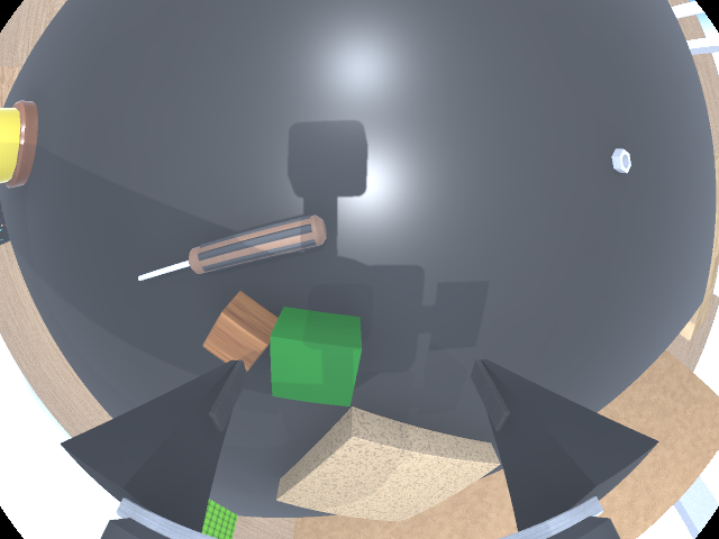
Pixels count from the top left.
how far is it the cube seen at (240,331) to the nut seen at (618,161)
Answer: ~26.8 cm
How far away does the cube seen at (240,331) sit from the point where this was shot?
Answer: The camera is 12.3 cm from the cube seen at (240,331).
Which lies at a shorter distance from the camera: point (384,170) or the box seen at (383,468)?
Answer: Pretty sure it's point (384,170).
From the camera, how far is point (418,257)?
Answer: 14.3 cm or so.
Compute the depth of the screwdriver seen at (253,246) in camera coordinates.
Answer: Close to 12.3 cm.
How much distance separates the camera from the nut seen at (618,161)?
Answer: Looks like 11.6 cm.
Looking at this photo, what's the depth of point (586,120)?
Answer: 11.4 cm, roughly.
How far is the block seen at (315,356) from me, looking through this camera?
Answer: About 12.6 cm.
